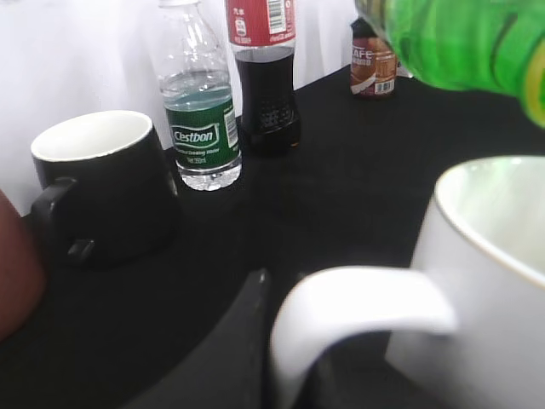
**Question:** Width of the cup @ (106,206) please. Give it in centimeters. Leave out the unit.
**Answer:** 8.6

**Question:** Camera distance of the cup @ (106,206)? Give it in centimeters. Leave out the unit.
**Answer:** 26.1

